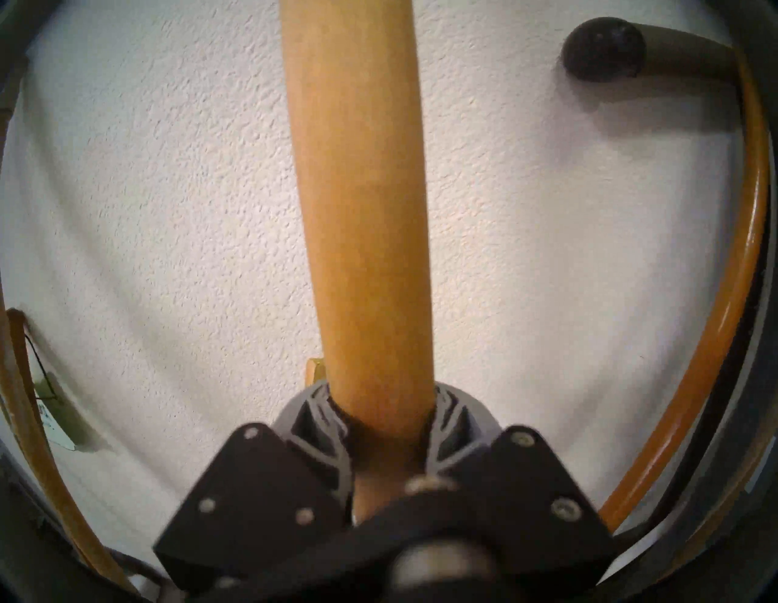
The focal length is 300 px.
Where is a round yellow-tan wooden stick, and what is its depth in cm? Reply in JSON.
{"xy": [349, 51], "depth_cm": 6.3}
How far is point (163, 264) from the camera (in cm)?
20.6
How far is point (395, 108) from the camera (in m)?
0.068
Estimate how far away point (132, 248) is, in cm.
20.0
